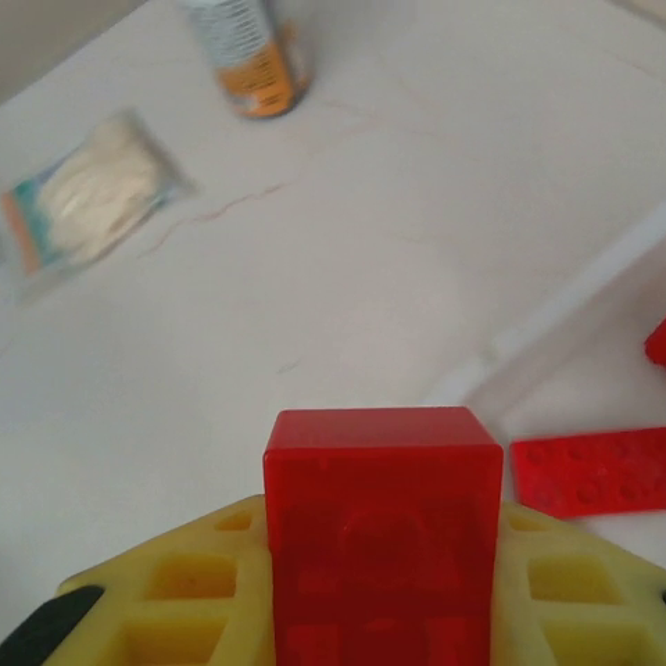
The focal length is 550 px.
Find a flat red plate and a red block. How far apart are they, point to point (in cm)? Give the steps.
Flat red plate: at (601, 473), depth ≈ 21.2 cm
Red block: at (383, 533), depth ≈ 6.8 cm
Difference in the image plane ≈ 9.3 cm
Depth difference = 21.2 - 6.8 = 14.4 cm
Total distance = √(difference in the image plane² + depth difference²) = √(9.3² + 14.4²) = 17.1 cm
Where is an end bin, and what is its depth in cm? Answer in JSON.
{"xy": [584, 297], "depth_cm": 18.4}
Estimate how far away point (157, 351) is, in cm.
28.7
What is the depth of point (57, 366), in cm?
29.2
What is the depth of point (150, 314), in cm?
29.5
